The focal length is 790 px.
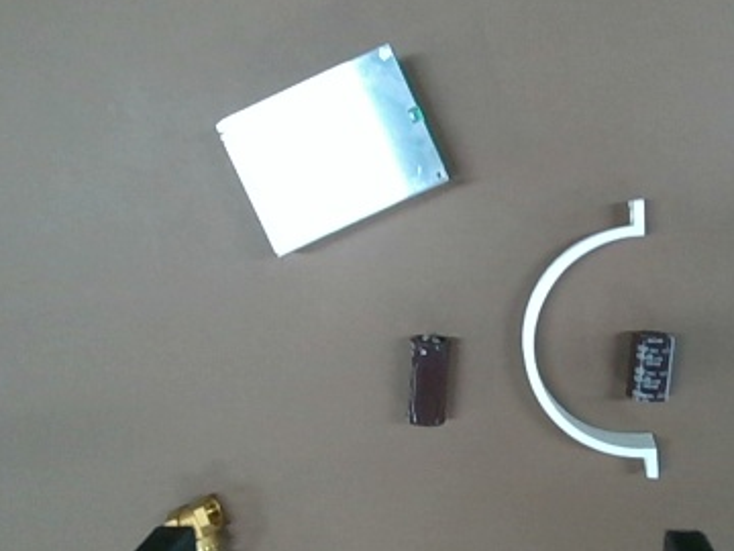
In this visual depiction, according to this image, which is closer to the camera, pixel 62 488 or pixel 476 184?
pixel 476 184

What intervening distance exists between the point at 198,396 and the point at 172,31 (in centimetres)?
26.8

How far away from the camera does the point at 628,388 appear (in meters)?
0.55

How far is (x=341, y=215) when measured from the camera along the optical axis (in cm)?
54.6

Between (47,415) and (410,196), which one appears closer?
(410,196)

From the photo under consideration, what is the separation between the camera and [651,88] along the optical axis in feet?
1.76

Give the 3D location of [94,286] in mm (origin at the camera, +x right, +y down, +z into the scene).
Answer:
(-200, 8, 621)

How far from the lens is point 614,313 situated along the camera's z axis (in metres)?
0.56

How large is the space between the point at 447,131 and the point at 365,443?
9.42 inches

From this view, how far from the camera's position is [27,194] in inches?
24.42

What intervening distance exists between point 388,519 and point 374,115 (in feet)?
0.99

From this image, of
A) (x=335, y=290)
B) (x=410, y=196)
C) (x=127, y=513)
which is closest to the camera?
(x=410, y=196)

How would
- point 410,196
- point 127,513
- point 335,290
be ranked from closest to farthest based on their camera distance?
1. point 410,196
2. point 335,290
3. point 127,513

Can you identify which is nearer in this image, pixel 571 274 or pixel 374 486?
pixel 571 274

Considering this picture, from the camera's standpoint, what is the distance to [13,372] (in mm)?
639

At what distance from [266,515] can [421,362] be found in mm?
177

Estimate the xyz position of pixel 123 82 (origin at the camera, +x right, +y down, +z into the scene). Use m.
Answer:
(-0.174, -0.139, 0.599)

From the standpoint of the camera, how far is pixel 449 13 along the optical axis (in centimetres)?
55.4

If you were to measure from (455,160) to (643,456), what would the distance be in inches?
9.88

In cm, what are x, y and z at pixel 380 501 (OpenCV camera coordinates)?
(1.1, 17.1, 60.4)

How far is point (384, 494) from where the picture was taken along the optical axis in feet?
1.98

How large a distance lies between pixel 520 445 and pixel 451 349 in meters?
0.09

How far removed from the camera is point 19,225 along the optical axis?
0.62 metres
